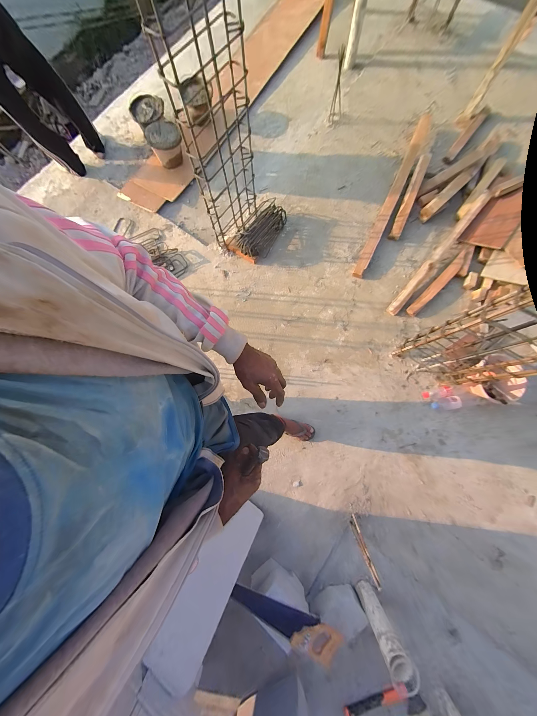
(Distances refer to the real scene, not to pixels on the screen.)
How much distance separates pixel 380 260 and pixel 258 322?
0.93 metres

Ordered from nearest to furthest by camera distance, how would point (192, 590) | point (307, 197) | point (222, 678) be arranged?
point (192, 590) < point (222, 678) < point (307, 197)

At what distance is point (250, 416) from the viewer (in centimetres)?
104.4

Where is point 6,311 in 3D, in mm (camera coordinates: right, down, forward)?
(-138, -25, 120)

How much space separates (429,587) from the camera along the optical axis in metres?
1.16

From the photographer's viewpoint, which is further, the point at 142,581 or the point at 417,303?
the point at 417,303

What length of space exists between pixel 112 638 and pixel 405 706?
1879mm

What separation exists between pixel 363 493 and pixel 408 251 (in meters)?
1.54

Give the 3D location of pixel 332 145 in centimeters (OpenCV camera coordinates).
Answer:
(51.0, -170.2, 182.8)

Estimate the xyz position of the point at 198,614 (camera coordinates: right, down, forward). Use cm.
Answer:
(-23.4, 85.1, 75.8)

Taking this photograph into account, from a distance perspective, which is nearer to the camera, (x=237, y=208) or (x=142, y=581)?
(x=142, y=581)

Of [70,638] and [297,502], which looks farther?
[297,502]

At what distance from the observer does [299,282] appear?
1.50m

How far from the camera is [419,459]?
4.274 ft

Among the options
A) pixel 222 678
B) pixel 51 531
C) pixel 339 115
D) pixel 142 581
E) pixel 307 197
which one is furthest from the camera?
pixel 339 115

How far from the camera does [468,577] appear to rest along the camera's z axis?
1165 mm

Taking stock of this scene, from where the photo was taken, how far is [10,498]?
0.371 ft

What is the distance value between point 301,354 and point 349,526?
0.94 meters

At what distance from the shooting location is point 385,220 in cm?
152.5

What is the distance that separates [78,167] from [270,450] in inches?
95.33

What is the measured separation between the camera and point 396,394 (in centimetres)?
134.4

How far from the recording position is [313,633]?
93.7cm

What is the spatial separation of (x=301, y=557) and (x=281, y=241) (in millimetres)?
1859
